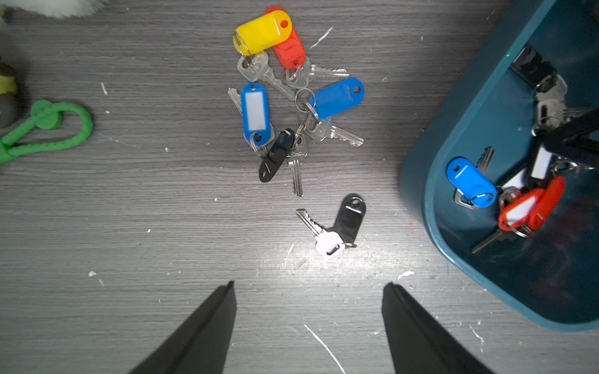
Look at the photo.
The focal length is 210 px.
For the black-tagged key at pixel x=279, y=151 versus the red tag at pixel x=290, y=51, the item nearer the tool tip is the black-tagged key.
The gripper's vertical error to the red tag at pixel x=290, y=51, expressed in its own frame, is 99 mm up.
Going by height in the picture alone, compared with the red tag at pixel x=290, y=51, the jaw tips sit lower.
